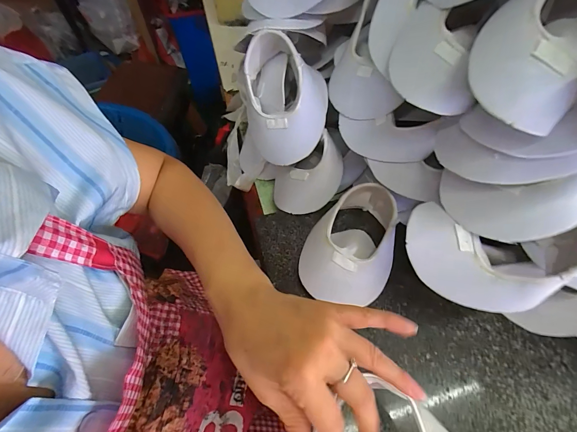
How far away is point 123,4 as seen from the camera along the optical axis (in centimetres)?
149.6

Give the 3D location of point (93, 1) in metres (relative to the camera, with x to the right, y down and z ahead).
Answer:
(-0.950, -1.048, 1.446)

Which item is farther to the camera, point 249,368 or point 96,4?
point 96,4

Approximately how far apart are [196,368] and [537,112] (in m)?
0.398

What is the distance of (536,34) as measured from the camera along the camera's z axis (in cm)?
21.6

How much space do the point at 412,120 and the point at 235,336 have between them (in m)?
0.333

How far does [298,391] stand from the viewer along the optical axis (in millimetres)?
178

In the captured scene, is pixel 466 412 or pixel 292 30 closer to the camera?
pixel 466 412

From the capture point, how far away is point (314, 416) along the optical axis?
0.596 feet

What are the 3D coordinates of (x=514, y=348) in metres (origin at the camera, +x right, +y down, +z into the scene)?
(0.242, 0.142, 0.318)

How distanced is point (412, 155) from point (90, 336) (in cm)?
34.8

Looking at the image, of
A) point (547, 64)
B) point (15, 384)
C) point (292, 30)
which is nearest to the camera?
point (15, 384)

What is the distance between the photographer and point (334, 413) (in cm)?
18.4

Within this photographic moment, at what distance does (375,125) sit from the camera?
361 millimetres

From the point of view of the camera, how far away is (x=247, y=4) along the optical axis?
0.359 metres

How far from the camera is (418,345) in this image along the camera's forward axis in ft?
1.046

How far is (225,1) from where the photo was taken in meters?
0.633

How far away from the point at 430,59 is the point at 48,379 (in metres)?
0.398

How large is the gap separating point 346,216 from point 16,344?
1.116ft

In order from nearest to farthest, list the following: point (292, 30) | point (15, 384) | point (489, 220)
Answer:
point (15, 384) < point (489, 220) < point (292, 30)

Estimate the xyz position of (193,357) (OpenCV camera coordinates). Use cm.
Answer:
(-10.8, 16.1, 33.8)

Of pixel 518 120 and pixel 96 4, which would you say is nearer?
pixel 518 120

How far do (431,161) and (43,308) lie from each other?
0.364m
